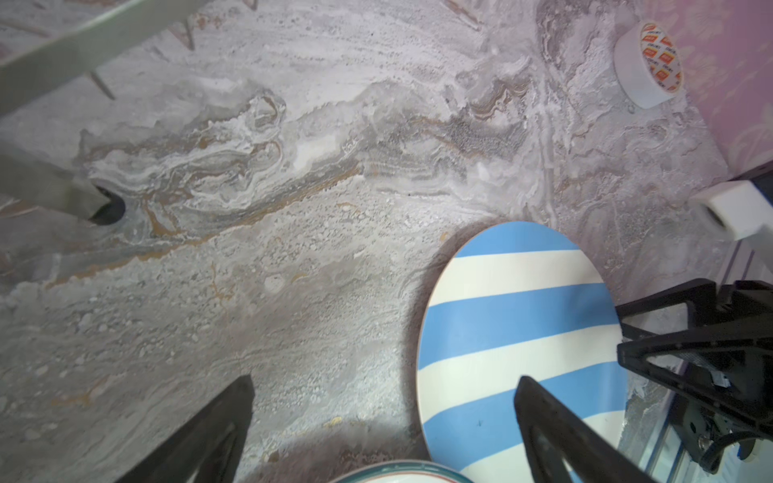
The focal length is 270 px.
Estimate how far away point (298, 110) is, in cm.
17.6
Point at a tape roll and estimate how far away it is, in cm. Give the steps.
Position in the image: (645, 77)
Edges: (629, 30), (665, 100)
Span in the image = sqrt((665 - 629)^2 + (100 - 30)^2) = 79 px
Real span: about 8.7 cm
Depth = focal length * real span / span in the image = 270 * 8.7 / 79 = 29.7 cm
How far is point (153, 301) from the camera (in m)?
0.136
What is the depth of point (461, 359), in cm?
18.7
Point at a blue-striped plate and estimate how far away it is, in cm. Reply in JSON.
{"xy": [521, 316], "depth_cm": 21.2}
